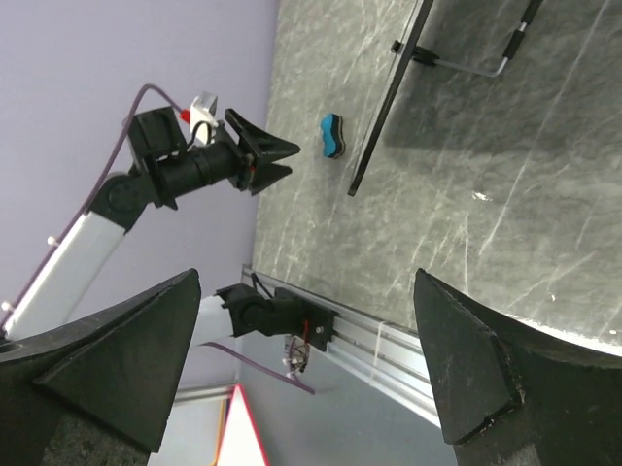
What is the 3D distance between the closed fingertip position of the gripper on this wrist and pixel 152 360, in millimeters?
62

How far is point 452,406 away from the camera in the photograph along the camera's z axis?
10.5 centimetres

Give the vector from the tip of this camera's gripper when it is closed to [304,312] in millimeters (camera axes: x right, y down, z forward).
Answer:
(-20, 124, 526)

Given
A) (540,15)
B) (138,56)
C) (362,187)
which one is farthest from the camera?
(138,56)

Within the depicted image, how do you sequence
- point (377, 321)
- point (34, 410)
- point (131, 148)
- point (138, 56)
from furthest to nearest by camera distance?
point (138, 56) > point (377, 321) > point (131, 148) > point (34, 410)

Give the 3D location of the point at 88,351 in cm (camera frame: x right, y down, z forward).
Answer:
(-4.8, 2.5, 7.8)

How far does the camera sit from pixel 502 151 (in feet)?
1.29

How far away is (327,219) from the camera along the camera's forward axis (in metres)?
0.66

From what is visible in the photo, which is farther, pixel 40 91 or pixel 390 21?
pixel 40 91

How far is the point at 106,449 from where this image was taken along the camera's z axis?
0.09 meters

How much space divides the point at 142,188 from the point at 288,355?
15.63 inches

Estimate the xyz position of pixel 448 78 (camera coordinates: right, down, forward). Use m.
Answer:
(0.157, -0.186, 0.461)

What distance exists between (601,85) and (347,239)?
0.37 meters

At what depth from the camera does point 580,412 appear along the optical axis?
0.178 feet

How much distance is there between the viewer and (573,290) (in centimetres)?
32.7

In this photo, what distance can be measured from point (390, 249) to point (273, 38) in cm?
67.9

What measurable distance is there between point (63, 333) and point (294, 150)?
51.5 centimetres

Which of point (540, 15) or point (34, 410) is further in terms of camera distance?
point (540, 15)

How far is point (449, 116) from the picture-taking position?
0.46 meters

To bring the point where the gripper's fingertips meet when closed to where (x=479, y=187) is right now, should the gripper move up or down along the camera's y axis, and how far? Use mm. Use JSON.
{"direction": "up", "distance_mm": 66}

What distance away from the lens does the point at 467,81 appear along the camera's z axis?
0.44 m

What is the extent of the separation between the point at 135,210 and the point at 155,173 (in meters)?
0.06

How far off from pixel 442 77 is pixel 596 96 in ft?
0.60

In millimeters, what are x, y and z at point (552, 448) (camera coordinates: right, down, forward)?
(40, 37, 64)

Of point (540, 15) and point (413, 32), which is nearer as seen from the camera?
point (413, 32)

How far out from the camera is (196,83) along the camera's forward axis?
2.805ft

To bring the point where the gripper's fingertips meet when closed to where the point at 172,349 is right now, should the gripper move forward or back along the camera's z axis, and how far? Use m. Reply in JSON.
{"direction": "back", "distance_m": 0.028}
